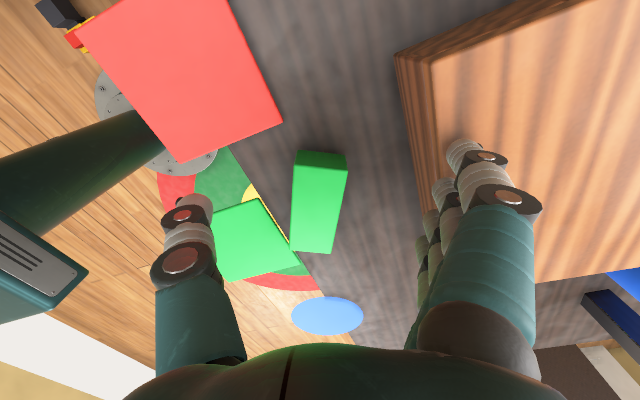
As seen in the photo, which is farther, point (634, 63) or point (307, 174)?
point (307, 174)

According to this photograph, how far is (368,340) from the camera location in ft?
1.38

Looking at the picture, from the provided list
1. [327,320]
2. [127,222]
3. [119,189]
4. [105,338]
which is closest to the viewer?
[327,320]

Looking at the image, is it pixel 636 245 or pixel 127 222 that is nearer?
pixel 636 245

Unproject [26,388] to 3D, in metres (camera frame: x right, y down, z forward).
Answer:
(-3.240, 2.081, 2.566)

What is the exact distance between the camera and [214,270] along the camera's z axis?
0.10 metres

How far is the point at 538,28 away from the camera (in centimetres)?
10.0

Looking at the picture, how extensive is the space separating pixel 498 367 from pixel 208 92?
0.22 meters

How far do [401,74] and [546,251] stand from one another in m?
0.17

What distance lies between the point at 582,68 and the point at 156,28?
9.68 inches

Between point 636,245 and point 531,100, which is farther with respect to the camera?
point 636,245

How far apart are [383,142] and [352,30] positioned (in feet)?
0.29

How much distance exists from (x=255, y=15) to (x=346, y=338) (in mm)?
2364

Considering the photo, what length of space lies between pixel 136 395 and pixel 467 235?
78 millimetres

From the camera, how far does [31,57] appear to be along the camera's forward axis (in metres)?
0.87

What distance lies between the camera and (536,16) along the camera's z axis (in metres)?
0.10

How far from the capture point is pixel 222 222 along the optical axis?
0.849 feet

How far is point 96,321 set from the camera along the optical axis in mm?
1964

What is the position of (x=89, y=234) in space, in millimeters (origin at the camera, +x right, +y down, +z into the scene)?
(-1374, 206, 1386)

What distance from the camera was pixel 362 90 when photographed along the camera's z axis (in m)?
0.18

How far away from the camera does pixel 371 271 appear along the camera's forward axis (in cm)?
31.1

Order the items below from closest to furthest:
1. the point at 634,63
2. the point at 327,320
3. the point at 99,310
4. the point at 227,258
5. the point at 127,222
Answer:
1. the point at 634,63
2. the point at 227,258
3. the point at 327,320
4. the point at 127,222
5. the point at 99,310

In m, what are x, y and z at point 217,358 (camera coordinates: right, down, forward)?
(-0.029, 0.045, 0.066)
